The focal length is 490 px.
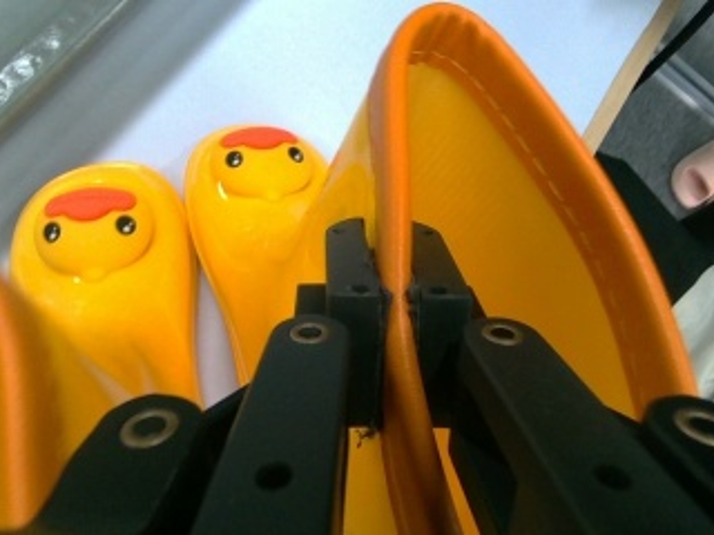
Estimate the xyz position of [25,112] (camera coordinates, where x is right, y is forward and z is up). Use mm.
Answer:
(-177, 253, 83)

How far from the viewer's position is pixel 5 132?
24.9cm

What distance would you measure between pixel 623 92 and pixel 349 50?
0.219 m

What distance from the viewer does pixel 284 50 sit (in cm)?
29.5

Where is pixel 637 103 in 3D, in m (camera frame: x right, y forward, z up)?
(0.708, 1.231, 0.416)

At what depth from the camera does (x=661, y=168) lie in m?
1.221

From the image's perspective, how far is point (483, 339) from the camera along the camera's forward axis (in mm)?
76

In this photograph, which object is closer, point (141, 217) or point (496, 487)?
point (496, 487)

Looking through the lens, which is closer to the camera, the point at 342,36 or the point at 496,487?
the point at 496,487

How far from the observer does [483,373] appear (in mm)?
69

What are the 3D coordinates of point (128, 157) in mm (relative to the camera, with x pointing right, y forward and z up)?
(-126, 263, 61)

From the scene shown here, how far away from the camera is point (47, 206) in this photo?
0.679ft

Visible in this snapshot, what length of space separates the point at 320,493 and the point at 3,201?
0.271 metres

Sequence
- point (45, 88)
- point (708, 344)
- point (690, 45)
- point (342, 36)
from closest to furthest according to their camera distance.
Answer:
point (45, 88) < point (342, 36) < point (708, 344) < point (690, 45)

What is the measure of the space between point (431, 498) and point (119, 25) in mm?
299

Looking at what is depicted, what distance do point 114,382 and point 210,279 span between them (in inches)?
2.40

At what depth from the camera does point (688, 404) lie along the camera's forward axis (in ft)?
0.209

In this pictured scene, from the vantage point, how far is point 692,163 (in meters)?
1.190

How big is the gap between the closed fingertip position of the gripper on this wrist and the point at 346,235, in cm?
0.8

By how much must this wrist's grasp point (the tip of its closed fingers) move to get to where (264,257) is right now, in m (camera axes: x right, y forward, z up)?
(-0.046, 0.120, 0.000)

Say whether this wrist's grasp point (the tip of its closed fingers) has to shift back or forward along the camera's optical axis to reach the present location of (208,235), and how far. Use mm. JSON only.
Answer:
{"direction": "forward", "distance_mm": 120}

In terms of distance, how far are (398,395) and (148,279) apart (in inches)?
6.47

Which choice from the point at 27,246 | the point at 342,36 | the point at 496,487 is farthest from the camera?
the point at 342,36

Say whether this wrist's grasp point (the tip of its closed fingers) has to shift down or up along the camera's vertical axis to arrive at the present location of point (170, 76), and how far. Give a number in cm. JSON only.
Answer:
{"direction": "up", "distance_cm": 10.5}

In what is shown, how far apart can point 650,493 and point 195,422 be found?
0.169 ft

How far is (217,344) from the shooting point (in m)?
0.256
